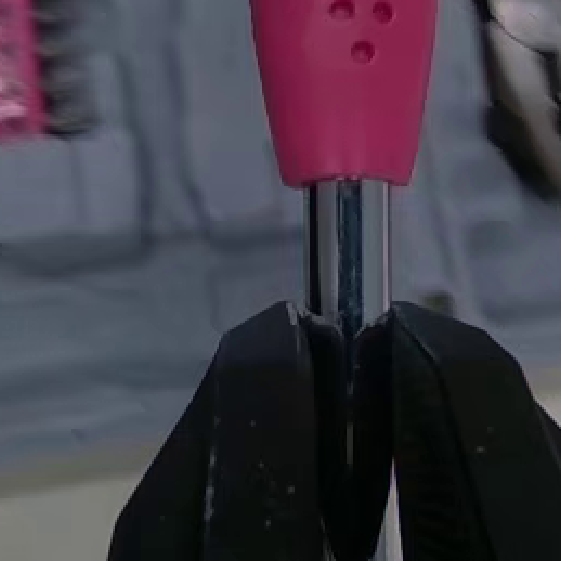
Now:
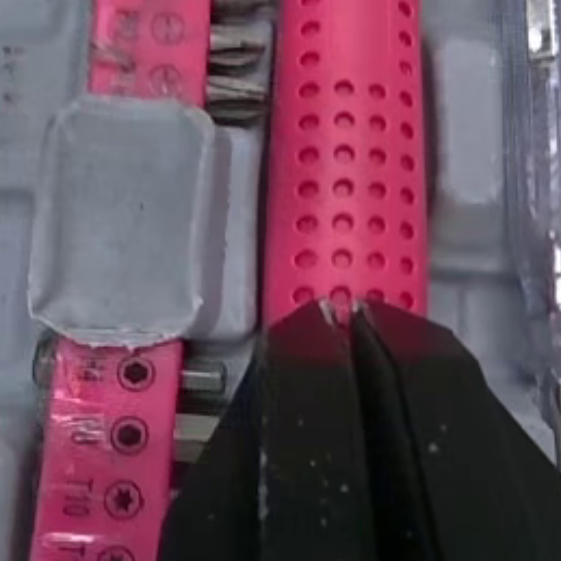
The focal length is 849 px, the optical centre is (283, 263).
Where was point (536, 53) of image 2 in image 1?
out of view
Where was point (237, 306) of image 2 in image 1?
out of view
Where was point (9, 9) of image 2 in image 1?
out of view
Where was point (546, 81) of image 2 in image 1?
out of view
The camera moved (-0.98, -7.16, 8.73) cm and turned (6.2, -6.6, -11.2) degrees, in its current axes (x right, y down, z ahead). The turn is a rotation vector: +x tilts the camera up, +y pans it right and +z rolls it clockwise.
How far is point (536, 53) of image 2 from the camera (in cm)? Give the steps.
In image 1: out of view, so can't triangulate
Depth ≈ 12.2 cm
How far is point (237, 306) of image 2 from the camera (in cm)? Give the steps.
In image 1: out of view, so can't triangulate
Depth ≈ 11.1 cm
